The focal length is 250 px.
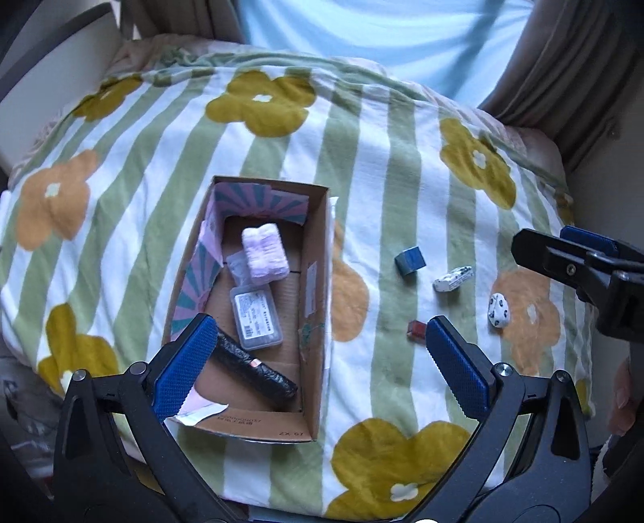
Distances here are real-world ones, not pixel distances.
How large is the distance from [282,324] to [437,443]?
307 mm

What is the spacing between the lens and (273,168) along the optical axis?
1.436 feet

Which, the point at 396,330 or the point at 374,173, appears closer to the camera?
the point at 396,330

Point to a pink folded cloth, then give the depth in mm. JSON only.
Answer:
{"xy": [265, 252], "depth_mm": 322}

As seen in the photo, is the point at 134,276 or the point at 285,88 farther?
the point at 285,88

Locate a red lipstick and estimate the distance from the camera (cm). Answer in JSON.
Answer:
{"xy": [417, 331], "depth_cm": 36.2}

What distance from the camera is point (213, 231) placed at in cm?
32.9

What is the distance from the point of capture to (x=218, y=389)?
0.28 metres

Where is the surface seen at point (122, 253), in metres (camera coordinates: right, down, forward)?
(-0.339, 0.006, 0.322)

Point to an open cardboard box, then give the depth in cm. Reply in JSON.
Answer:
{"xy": [318, 262], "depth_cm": 30.5}

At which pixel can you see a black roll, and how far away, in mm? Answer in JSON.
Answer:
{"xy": [254, 372], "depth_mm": 284}

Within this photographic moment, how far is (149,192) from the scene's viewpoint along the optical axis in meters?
0.37

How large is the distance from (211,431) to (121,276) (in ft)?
0.95

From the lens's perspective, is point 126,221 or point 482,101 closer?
point 126,221

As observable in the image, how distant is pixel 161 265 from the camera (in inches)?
13.16

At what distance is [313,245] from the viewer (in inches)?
13.11

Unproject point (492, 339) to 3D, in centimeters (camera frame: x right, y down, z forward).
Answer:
(34.0, 17.8, 38.5)

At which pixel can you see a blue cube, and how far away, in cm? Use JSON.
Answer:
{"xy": [409, 260], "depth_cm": 39.4}

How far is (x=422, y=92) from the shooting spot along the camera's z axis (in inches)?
22.99

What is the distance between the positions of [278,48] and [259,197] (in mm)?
823

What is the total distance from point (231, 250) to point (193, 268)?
101 mm

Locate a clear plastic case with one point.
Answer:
(256, 318)

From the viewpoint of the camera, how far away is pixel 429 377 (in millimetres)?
344
